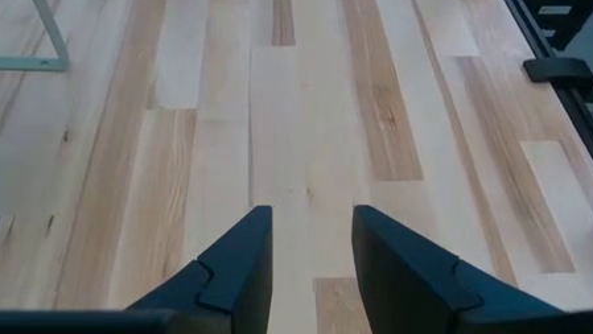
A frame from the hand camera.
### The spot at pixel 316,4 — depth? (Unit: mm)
That's 448 millimeters.

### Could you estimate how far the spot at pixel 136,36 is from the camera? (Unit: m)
About 0.405 meters from the camera.

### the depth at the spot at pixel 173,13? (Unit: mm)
I'd say 427 millimeters.

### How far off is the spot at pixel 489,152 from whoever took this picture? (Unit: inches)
The camera is 13.8 inches from the spot at pixel 489,152.

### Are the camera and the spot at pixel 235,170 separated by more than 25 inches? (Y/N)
N.

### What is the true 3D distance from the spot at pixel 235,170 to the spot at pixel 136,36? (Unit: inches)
Just about 7.4 inches.

